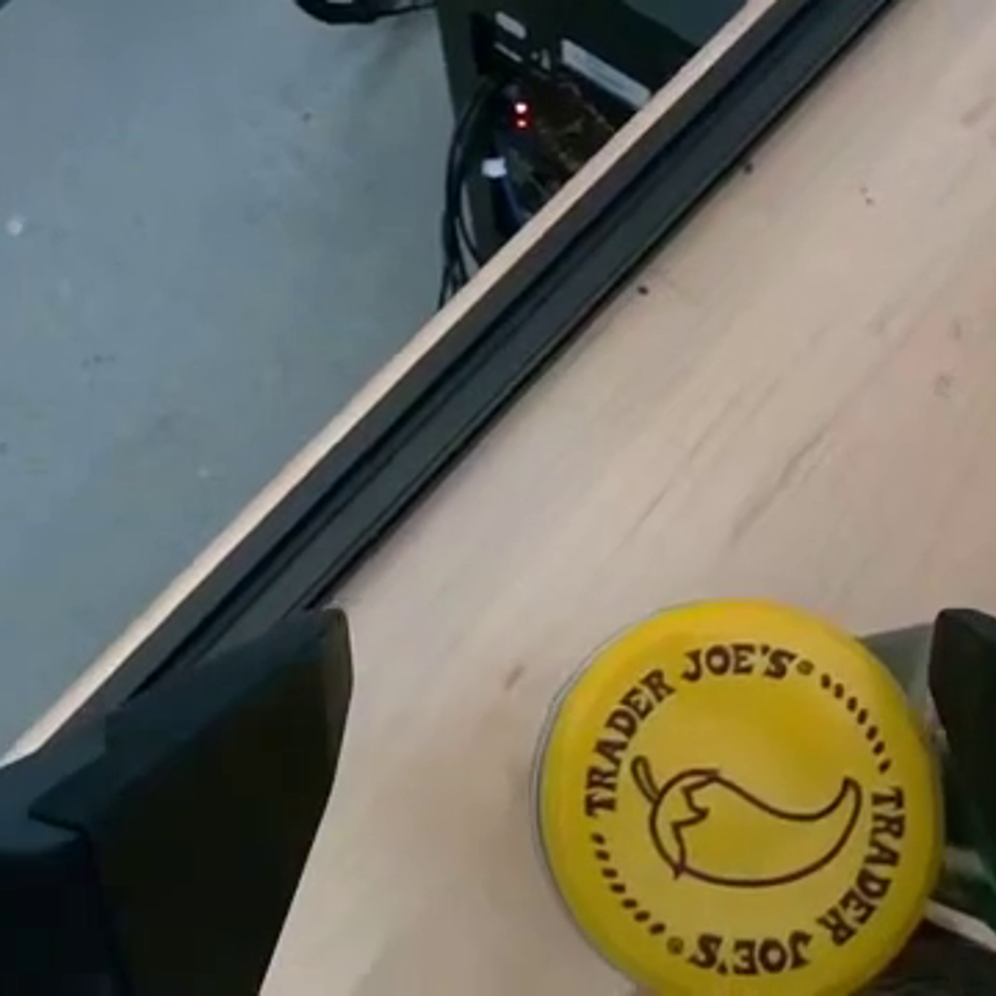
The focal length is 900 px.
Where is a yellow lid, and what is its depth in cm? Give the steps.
Location: (734, 778)
Edges: (538, 796), (936, 796)
Size in the image = 936 - 538 = 398 px
Physical size ≈ 4.5 cm
Depth = focal length * physical size / size in the image = 900 * 4.5 / 398 = 10.2 cm
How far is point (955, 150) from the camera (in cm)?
23.8
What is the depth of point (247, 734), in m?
0.080
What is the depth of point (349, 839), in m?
0.200
